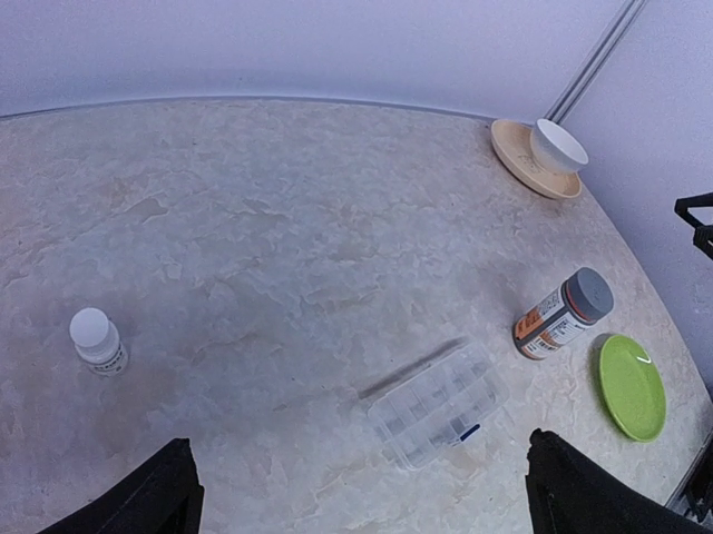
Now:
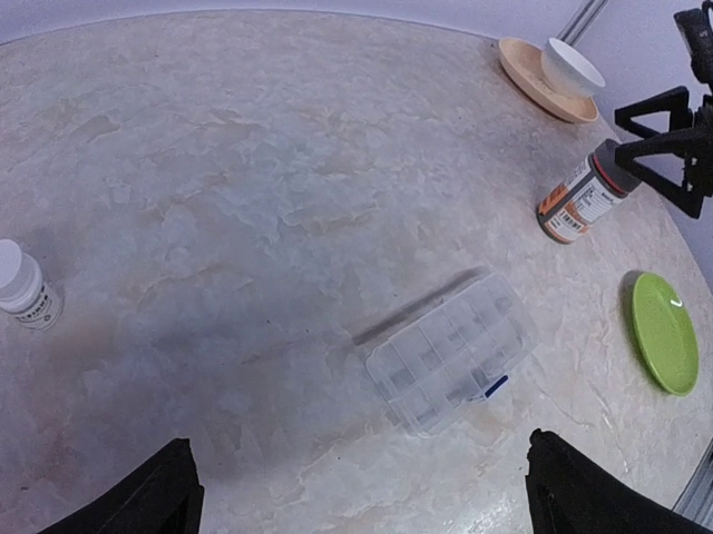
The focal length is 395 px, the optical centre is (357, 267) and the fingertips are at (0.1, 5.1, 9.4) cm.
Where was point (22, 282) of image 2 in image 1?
[107, 342]
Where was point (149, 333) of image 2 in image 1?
[200, 384]
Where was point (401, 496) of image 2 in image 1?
[393, 515]
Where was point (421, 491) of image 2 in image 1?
[409, 512]
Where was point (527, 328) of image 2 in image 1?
[499, 387]
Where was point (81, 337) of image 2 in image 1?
[145, 385]
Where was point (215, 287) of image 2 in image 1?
[252, 351]
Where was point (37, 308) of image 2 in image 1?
[113, 361]
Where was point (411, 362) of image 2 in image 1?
[403, 413]
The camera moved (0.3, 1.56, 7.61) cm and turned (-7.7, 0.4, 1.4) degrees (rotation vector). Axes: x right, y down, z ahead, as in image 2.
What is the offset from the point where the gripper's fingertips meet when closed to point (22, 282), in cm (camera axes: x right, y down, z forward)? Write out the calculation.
Same point in image 1: (107, 342)
Lens distortion: too large to triangulate
Depth by eye ≈ 14.7 cm
Right of the camera ≈ -16.7 cm
Down from the camera ≈ 0.7 cm
Offset = (right, down, depth) - fingertips = (-16.7, 0.7, 14.7) - (0.1, 5.1, 9.4) = (-16.8, -4.4, 5.3) cm
Would closing now pinch that exact spot? no
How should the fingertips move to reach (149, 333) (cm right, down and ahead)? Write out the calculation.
Same point in image 1: (200, 384)
Lens distortion: too large to triangulate
Depth by eye ≈ 20.7 cm
Right of the camera ≈ -12.2 cm
Down from the camera ≈ 3.8 cm
Offset = (right, down, depth) - fingertips = (-12.2, 3.8, 20.7) - (0.1, 5.1, 9.4) = (-12.3, -1.3, 11.3) cm
Would closing now pinch that exact spot? no
